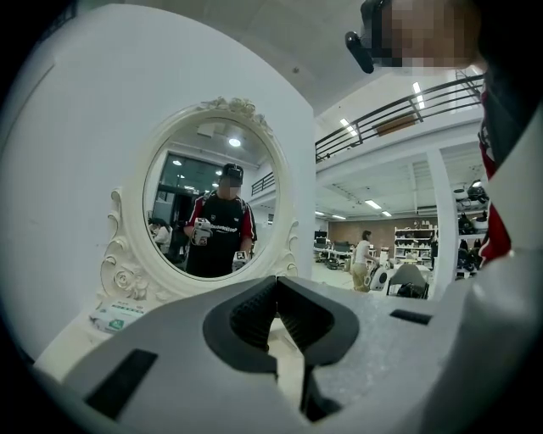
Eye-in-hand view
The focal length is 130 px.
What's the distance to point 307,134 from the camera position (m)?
0.664 meters.
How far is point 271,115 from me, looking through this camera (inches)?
19.4 inches.
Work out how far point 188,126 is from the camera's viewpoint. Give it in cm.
32.8 centimeters.
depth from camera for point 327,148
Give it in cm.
308.3 centimeters.
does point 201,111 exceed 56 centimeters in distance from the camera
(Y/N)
N.
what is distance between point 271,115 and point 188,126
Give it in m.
0.355 meters.
